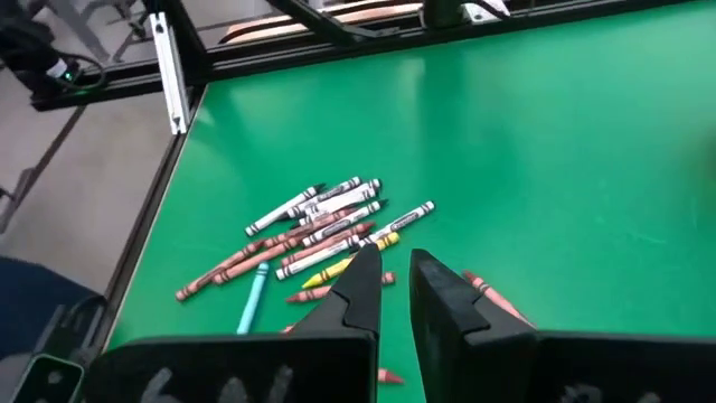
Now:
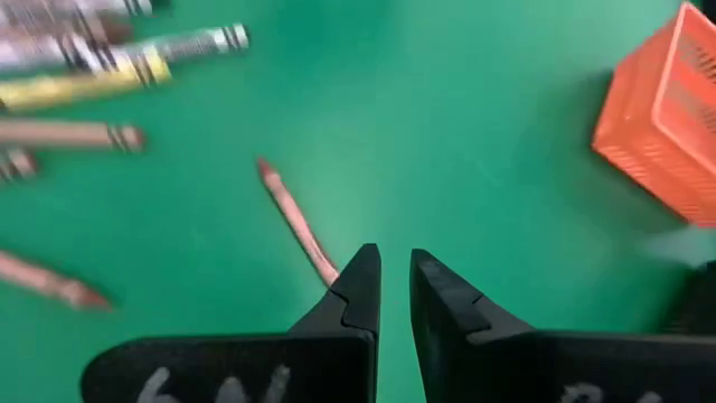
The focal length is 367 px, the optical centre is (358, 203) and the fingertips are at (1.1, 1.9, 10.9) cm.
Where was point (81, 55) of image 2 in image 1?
[355, 242]
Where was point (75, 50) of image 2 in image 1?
[352, 241]
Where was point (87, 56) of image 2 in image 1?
[358, 242]
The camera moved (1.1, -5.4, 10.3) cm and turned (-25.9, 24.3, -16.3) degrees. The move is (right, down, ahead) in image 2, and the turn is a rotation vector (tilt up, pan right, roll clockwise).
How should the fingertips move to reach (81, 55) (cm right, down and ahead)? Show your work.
Same point in image 1: (355, 242)
Lens distortion: small
Corrected for the turn = (355, 242) rotated by (25.9, -24.3, 16.3) degrees = (196, 36)
Disparity in x = 196 - 81 = 115 px
Pixels from centre = 196 - 358 = -162 px
Depth = (focal length * move right - pixels from centre * move ahead) / disparity = (367 * 1.1 - (-162) * 10.3) / 115 = (403.7 - (-1668.6)) / 115 = 2072.3 / 115 = 18.0 cm
Right of the camera ≈ -13.8 cm
Down from the camera ≈ -7.3 cm
From the fingertips = (right, down, depth) - fingertips = (-13.8, -7.3, 18.0) - (1.1, 1.9, 10.9) = (-14.9, -9.2, 7.1) cm
Would the fingertips close on that exact spot? no
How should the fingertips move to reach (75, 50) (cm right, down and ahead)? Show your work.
Same point in image 1: (352, 241)
Lens distortion: small
Corrected for the turn = (352, 241) rotated by (25.9, -24.3, 16.3) degrees = (192, 34)
Disparity in x = 192 - 75 = 117 px
Pixels from centre = 192 - 358 = -166 px
Depth = (focal length * move right - pixels from centre * move ahead) / disparity = (367 * 1.1 - (-166) * 10.3) / 117 = (403.7 - (-1709.8)) / 117 = 2113.5 / 117 = 18.1 cm
Right of the camera ≈ -14.2 cm
Down from the camera ≈ -7.6 cm
From the fingertips = (right, down, depth) - fingertips = (-14.2, -7.6, 18.1) - (1.1, 1.9, 10.9) = (-15.3, -9.5, 7.2) cm
Would the fingertips close on that exact spot? no
